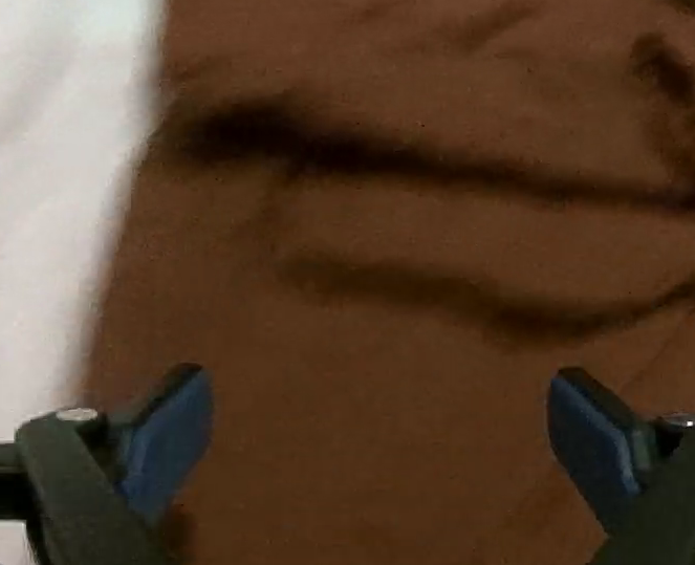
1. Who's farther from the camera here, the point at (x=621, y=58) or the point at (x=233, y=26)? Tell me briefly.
The point at (x=621, y=58).
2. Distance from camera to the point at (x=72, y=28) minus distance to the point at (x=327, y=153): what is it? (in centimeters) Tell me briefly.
The point at (x=72, y=28) is 4.8 cm farther back.
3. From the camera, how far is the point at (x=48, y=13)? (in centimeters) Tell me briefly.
32.0 cm.
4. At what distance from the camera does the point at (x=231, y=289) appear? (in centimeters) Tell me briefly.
That's 22.2 cm.
